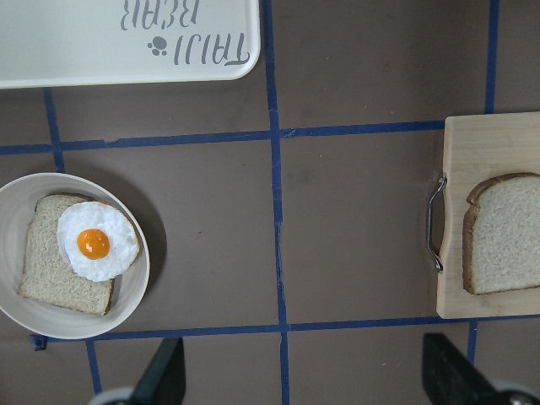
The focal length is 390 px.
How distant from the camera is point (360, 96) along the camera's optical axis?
1.390ft

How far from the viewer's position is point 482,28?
1.339ft

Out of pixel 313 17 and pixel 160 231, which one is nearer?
pixel 313 17

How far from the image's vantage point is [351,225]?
455mm

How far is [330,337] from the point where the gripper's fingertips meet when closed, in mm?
350

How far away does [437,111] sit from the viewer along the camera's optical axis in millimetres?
427

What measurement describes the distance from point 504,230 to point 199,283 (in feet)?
1.163

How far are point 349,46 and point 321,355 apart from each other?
36.5 centimetres

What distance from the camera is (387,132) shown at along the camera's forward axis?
0.432 meters

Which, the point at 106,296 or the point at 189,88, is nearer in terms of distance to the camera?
the point at 189,88

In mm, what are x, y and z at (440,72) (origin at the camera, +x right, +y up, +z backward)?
(179, 138, -418)

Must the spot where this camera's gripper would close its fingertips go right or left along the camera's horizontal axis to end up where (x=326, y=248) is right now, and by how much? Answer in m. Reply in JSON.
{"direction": "right", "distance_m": 0.052}

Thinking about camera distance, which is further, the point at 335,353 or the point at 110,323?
the point at 335,353

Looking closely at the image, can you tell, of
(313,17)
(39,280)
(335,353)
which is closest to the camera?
(313,17)

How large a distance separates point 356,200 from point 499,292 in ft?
0.661

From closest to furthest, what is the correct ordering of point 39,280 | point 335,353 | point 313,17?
point 313,17 → point 39,280 → point 335,353

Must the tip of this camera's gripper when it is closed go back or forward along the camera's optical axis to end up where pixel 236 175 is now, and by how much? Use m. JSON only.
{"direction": "forward", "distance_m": 0.282}

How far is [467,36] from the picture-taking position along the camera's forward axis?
0.410 m

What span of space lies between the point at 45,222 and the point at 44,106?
5.00 inches

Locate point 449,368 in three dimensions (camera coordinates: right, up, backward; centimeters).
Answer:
(5.6, -5.2, -12.3)

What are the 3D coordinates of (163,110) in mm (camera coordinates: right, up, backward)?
(-118, 100, -427)

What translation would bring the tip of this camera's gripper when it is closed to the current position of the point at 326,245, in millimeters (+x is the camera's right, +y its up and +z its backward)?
(52, 8, -300)

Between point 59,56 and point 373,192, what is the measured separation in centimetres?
36.9

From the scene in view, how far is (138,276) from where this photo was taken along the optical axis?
45.8 cm

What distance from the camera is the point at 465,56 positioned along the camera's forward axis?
41.5cm

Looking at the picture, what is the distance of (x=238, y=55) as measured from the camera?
411 mm

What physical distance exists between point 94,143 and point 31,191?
0.298 ft
